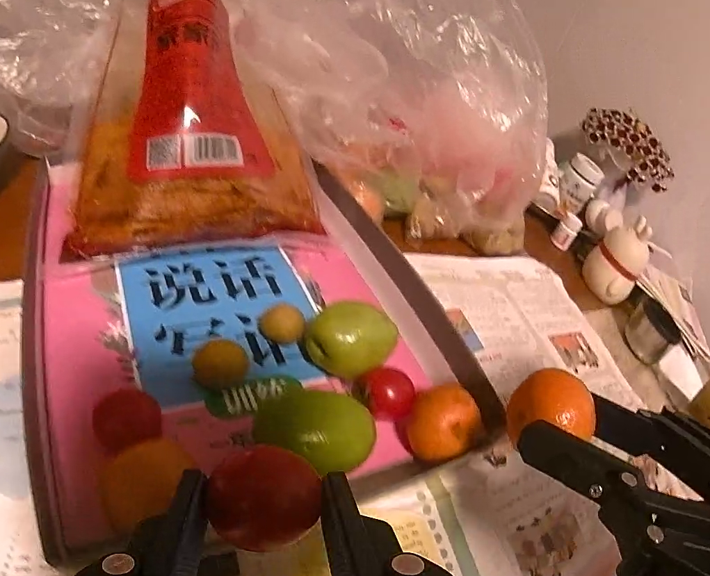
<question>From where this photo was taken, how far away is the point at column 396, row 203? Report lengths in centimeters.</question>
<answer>38.1</answer>
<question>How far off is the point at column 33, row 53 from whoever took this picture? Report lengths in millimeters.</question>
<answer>263</answer>
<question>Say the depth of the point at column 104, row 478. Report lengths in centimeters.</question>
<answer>11.8</answer>
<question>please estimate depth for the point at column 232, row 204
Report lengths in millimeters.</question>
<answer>263</answer>
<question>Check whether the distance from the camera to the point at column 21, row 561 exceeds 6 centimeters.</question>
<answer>Yes</answer>
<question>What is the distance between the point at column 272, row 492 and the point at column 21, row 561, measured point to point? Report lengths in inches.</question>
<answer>5.1</answer>
